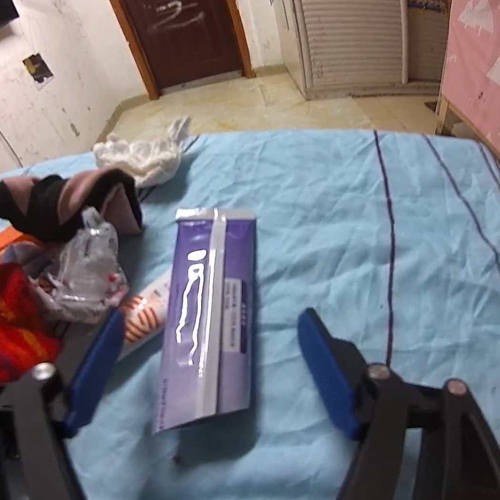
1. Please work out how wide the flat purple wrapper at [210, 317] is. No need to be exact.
4 cm
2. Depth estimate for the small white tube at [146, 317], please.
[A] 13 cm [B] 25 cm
A
